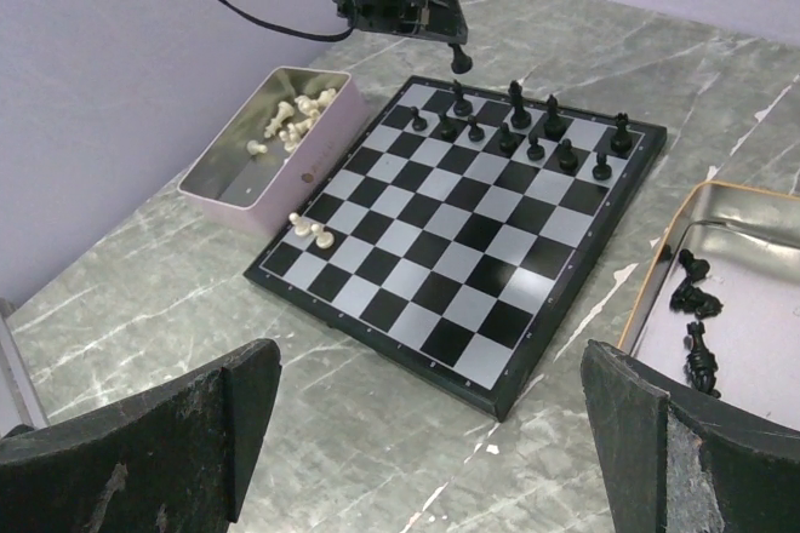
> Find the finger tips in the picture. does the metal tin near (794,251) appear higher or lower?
higher
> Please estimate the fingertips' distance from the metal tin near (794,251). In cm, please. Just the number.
33.5
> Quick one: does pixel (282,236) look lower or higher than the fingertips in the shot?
higher
